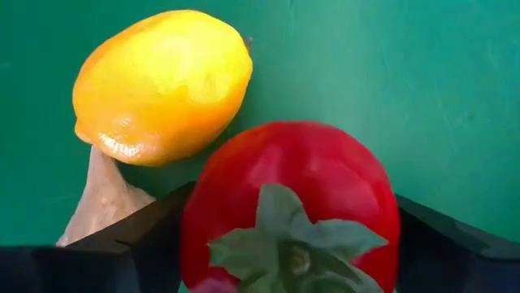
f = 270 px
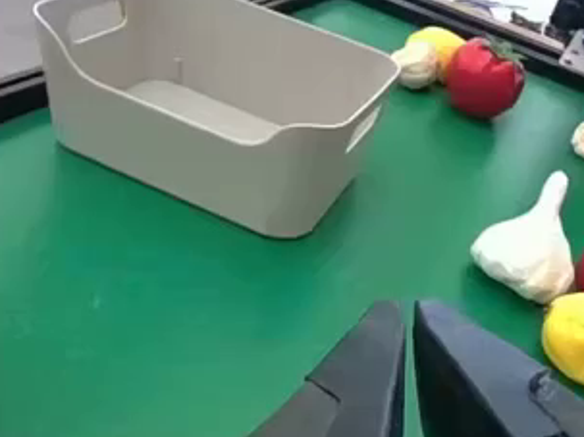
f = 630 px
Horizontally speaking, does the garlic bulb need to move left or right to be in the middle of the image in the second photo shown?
left

